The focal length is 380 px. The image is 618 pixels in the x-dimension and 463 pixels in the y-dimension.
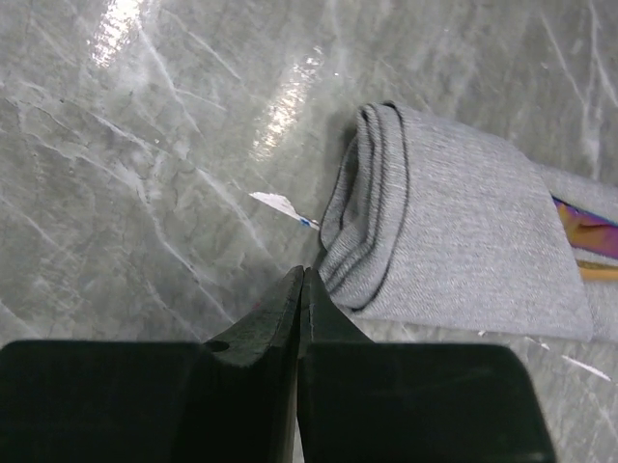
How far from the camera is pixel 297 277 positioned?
0.429 feet

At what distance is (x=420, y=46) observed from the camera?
163 millimetres

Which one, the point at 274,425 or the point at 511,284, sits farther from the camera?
the point at 511,284

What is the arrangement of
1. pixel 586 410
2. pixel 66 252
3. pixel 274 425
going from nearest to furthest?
pixel 274 425, pixel 66 252, pixel 586 410

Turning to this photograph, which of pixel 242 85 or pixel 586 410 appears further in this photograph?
pixel 586 410

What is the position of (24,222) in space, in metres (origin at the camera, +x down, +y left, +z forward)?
(-0.002, 0.098, 0.126)

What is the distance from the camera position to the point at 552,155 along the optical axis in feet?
0.666

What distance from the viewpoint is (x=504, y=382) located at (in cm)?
3.2

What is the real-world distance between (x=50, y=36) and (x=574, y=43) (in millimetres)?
231

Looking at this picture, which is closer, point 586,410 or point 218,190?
point 218,190

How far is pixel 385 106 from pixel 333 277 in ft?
0.226

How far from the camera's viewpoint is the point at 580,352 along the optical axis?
24.9 cm

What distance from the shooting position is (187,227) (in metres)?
0.145

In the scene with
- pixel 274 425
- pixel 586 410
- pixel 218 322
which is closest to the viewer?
pixel 274 425

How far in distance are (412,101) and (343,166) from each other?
0.144 feet

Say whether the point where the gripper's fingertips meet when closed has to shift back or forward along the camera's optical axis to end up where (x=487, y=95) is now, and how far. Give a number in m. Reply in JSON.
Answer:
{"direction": "forward", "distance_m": 0.031}

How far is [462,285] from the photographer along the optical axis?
16.4 centimetres

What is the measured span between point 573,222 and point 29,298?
0.244m

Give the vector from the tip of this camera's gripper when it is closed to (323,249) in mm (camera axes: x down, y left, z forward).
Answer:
(-10, -8, 18)

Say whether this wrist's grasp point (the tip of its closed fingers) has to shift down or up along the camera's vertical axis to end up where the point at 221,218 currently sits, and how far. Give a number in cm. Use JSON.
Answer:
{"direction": "up", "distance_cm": 2.3}

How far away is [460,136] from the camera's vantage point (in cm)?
15.5

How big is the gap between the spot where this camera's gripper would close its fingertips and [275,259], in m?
0.017

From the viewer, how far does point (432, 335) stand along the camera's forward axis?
0.654 feet

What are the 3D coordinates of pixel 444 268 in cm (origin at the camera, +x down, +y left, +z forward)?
(1.6, -5.3, 15.7)

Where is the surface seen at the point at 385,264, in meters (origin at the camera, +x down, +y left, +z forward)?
(0.013, -0.026, 0.144)

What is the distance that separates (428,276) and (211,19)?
4.97 inches

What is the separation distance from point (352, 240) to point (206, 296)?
0.063 m
